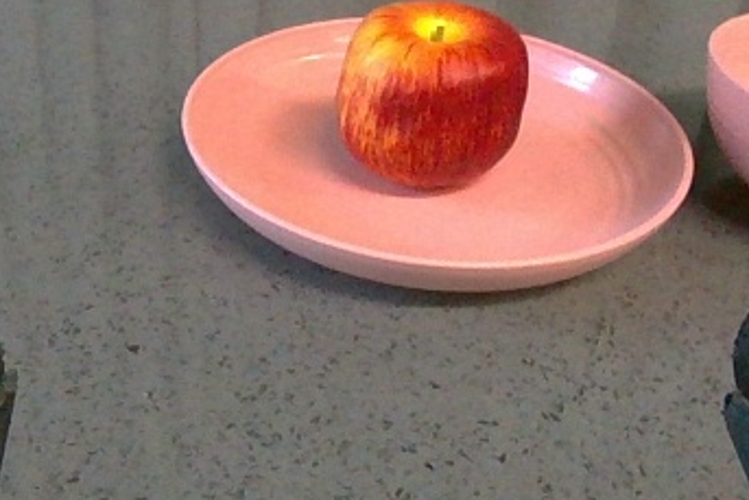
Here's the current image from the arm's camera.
[request] Ignore everything else; how wide is the apple at (433, 77)?
1. 3.0 centimeters 2. 0.6 centimeters 3. 1.4 centimeters 4. 6.6 centimeters
[reply] 4
